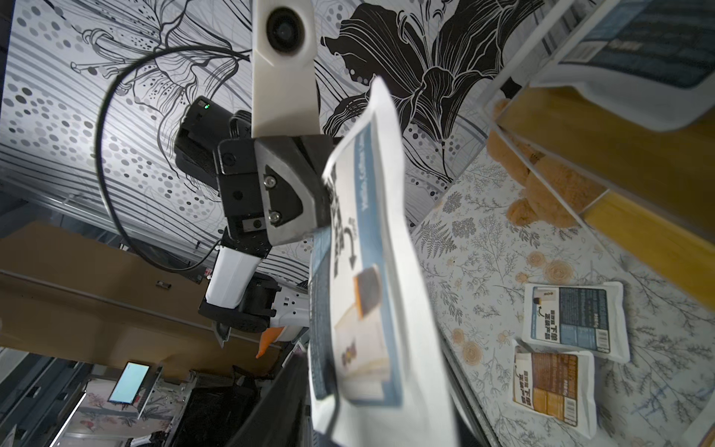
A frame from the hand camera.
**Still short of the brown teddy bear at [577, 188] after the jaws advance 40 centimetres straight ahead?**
no

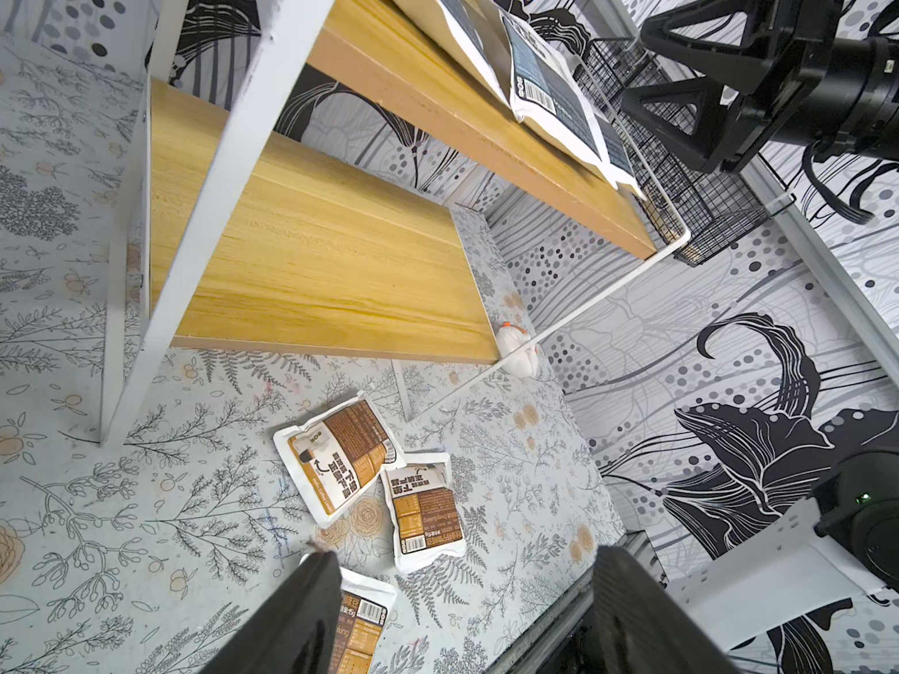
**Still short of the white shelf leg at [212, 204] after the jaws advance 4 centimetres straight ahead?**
yes

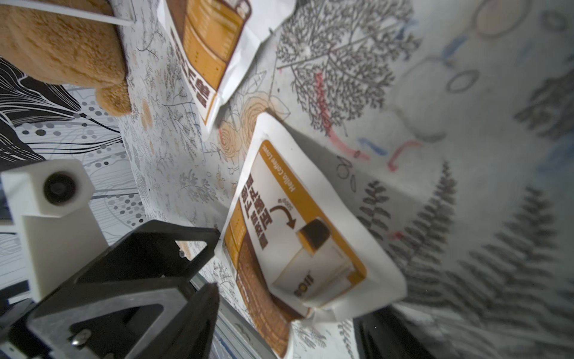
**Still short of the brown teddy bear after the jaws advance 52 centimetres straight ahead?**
no

